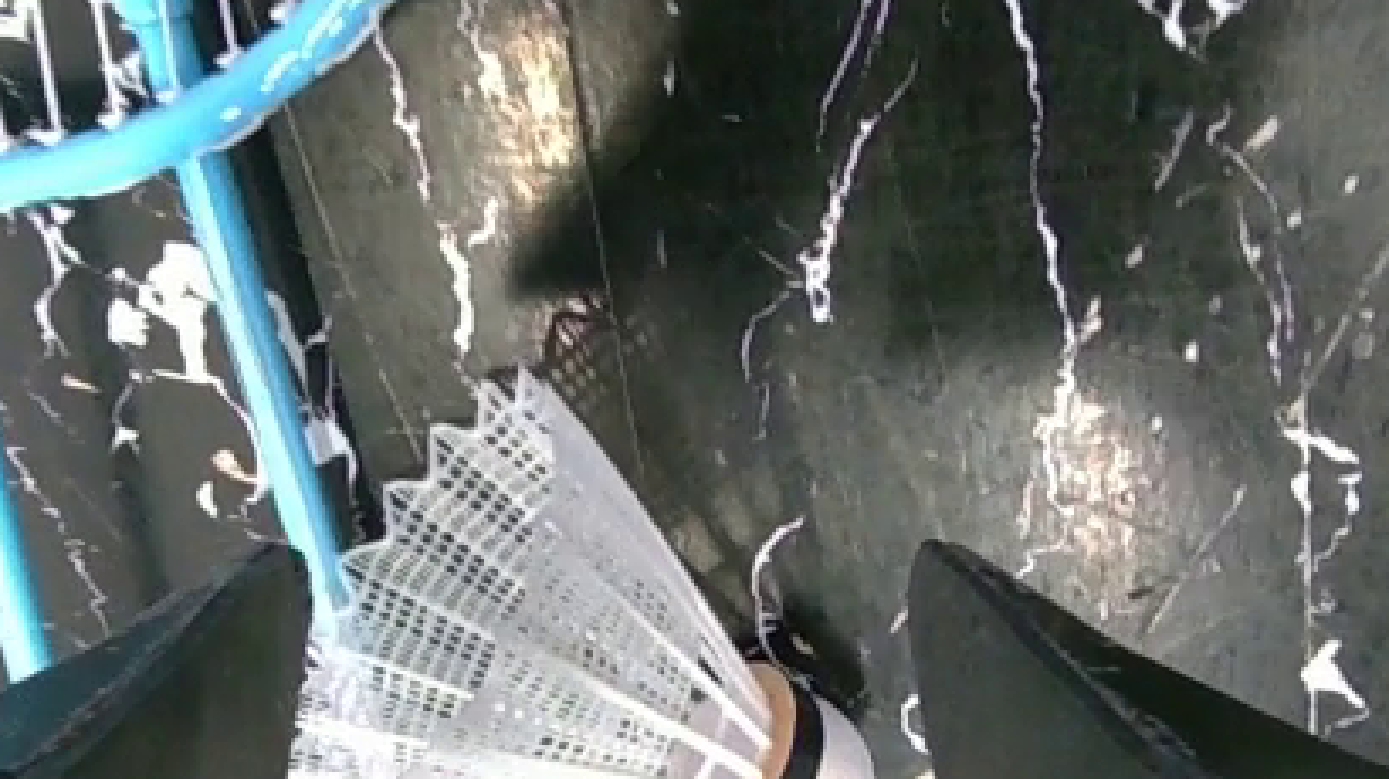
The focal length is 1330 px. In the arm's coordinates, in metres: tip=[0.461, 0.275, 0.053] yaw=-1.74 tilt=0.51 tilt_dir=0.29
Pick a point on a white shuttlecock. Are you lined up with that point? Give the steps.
White shuttlecock: at (618, 699)
Where the gripper would land: (684, 431)
Error right in the picture ≈ -0.001 m
Error up in the picture ≈ -0.020 m
Picture right, in the arm's axes = (cos(yaw), sin(yaw)) = (cos(-1.74), sin(-1.74)) = (-0.168, -0.986)
Picture up, in the arm's axes = (-sin(yaw), cos(yaw)) = (0.986, -0.168)
Move = error right · picture right + error up · picture up = -0.001 · (-0.168, -0.986) + (-0.020) · (0.986, -0.168) = (-0.020, 0.004) m
New position = tip + move = (0.461, 0.275) + (-0.020, 0.004) = (0.441, 0.279) m
Distance to move = √((-0.020)² + 0.004²) = 0.02040 m
Lined up (within 0.02 m)? 0.02040 ≥ 0.02, so no
